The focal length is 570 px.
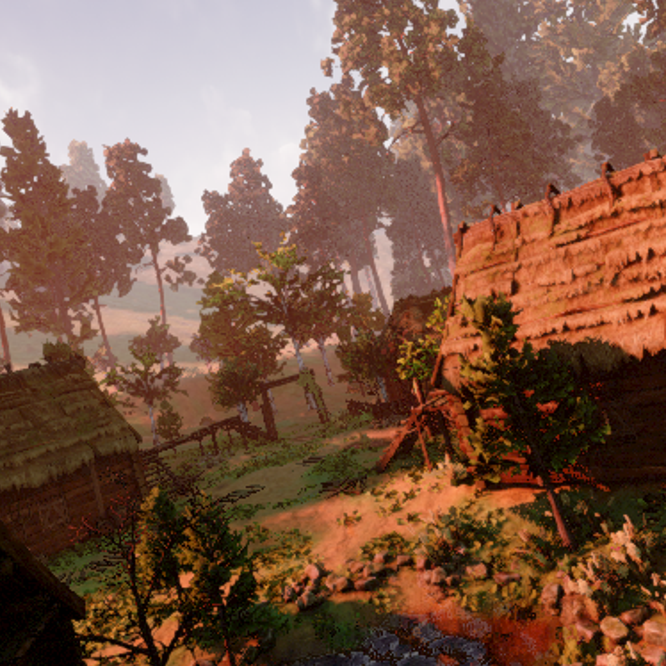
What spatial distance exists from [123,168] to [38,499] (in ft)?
177

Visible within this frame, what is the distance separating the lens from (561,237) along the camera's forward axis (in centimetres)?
1725

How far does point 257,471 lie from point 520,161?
5293 cm

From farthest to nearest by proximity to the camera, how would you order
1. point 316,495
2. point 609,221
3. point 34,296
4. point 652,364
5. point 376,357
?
1. point 34,296
2. point 376,357
3. point 316,495
4. point 609,221
5. point 652,364

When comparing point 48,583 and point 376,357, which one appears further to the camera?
point 376,357

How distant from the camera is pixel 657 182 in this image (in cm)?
1630

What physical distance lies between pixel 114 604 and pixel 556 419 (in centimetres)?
1344

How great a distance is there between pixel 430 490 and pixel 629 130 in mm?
65303

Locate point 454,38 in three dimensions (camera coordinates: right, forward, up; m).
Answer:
(13.34, 62.38, 32.89)

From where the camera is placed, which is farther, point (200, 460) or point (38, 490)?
point (200, 460)

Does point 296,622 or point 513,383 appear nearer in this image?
point 513,383

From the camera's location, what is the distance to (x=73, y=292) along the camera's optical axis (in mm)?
59796

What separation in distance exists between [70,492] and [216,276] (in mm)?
33646

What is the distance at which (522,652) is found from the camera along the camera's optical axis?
11907mm

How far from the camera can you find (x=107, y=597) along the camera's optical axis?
17.2 metres

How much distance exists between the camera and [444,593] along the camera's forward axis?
14387 mm

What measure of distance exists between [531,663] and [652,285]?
8860 millimetres

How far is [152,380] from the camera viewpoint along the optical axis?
4380 centimetres

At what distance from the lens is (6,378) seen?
25.6m

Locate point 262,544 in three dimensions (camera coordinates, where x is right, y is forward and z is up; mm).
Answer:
(-2330, 18596, -6675)

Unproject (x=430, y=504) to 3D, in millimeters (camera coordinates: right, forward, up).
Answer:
(2877, 18101, -5174)

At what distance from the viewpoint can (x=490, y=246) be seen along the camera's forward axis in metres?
19.2

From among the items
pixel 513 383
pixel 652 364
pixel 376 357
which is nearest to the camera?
pixel 513 383
